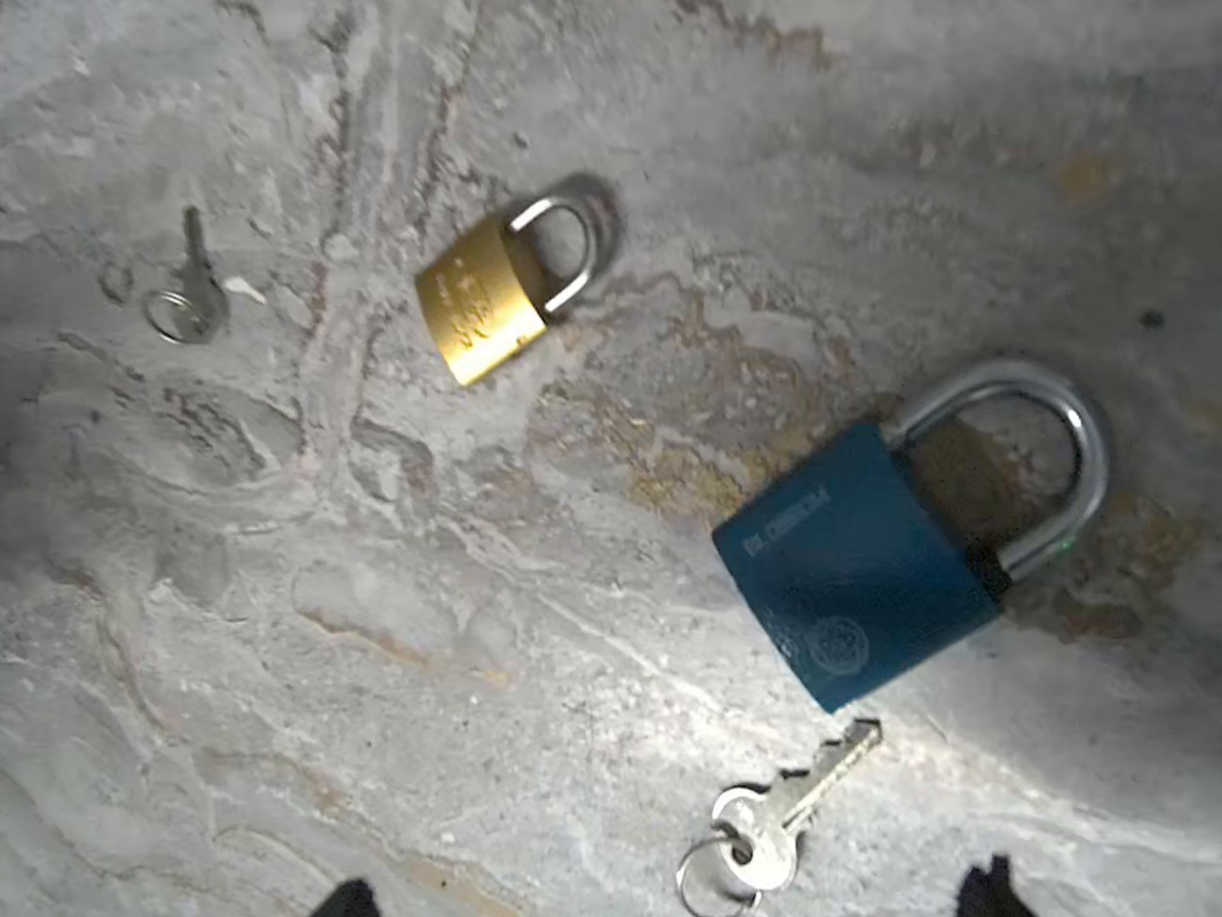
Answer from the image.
Query: For the shackle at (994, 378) to come late in a sideways sweep across the picture, which side should the sweep start on, left or right?
Result: Left
Query: In the camera's image, would moving the small brass padlock at (483, 287) straight to the right head it toward the shackle?
Result: Yes
Query: Printed on a clear overhead transparency and flipped over, which side of the small brass padlock at (483, 287) would the blue padlock at (857, 578) show up on, left or right?
Result: Left
Query: If only the right half of the picture were kept, would the blue padlock at (857, 578) be cropped out?
Result: No
